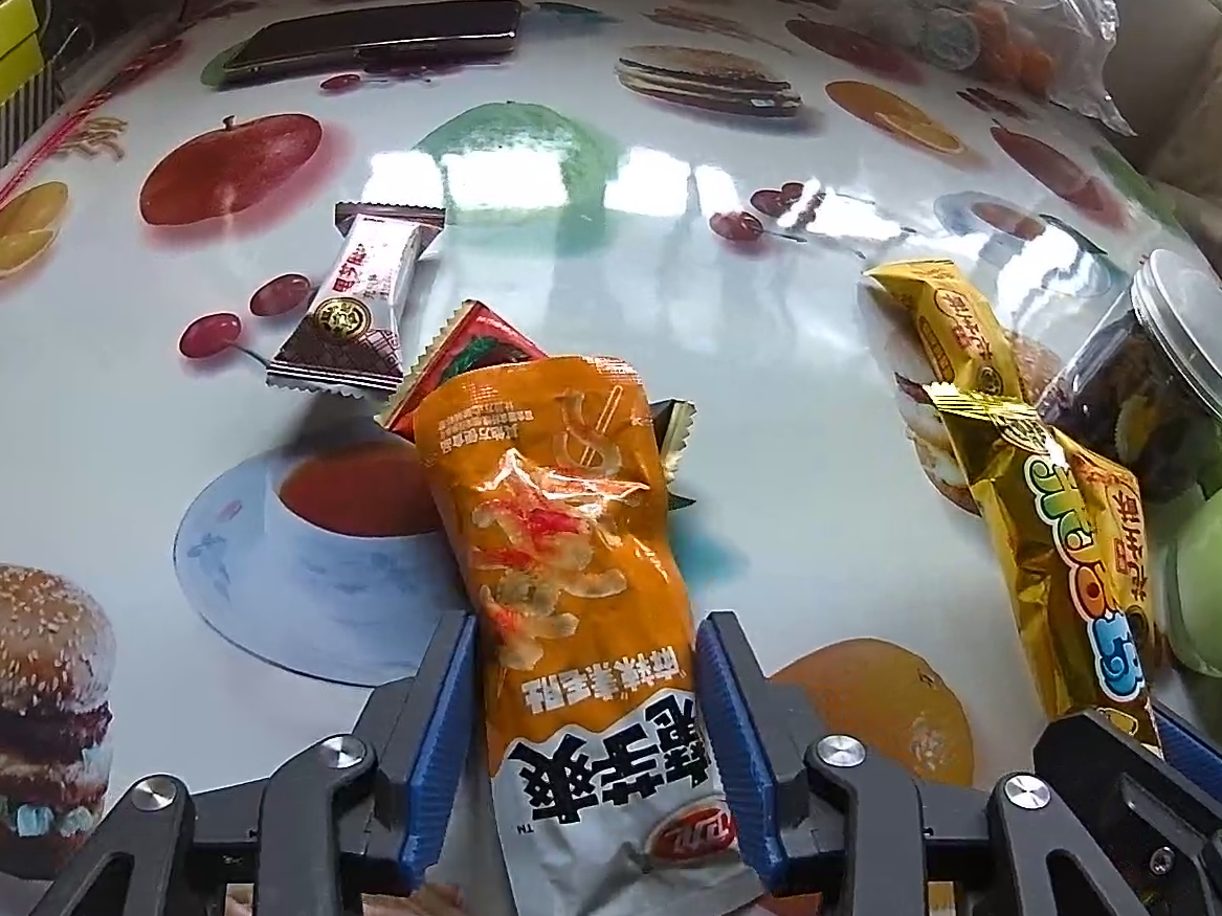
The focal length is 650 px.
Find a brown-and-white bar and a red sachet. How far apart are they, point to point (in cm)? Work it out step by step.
Brown-and-white bar: pixel (358, 308), depth ≈ 15.3 cm
Red sachet: pixel (484, 344), depth ≈ 15.2 cm
Offset across the image ≈ 3.5 cm
Depth offset = 15.3 - 15.2 = 0.1 cm
Straight-line distance = sqrt(offset across the image^2 + depth offset^2) = sqrt(3.5^2 + 0.1^2) = 3.5 cm
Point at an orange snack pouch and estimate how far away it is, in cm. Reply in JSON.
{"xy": [568, 517], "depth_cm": 12.3}
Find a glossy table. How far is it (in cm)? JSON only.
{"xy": [65, 412], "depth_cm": 15.0}
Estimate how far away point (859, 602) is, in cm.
13.8
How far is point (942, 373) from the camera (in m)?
0.174
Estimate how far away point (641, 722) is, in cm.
10.8
